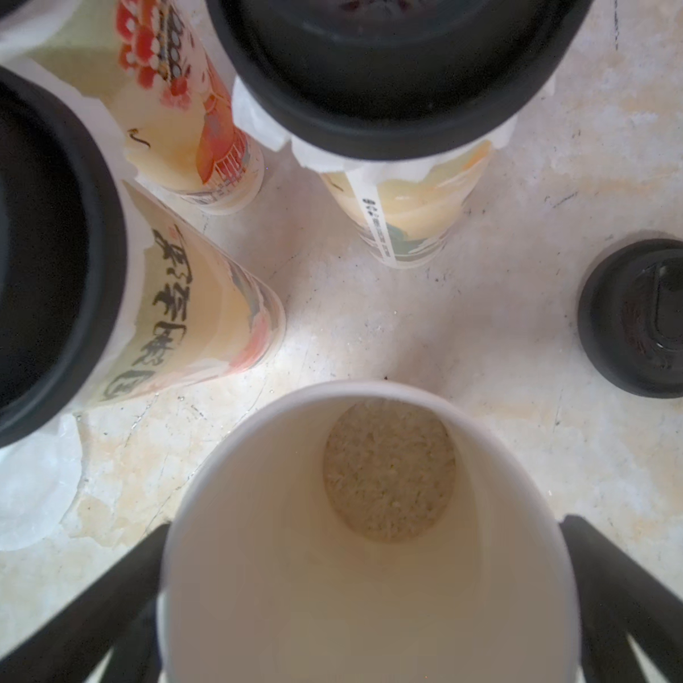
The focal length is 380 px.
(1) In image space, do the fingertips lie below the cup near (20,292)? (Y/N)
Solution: Y
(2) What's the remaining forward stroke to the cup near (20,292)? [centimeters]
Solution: Approx. 1.2 centimeters
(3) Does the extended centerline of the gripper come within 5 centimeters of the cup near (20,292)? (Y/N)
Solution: N
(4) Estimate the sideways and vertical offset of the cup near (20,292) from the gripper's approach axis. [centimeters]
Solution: Left by 7.3 centimeters, then up by 6.0 centimeters
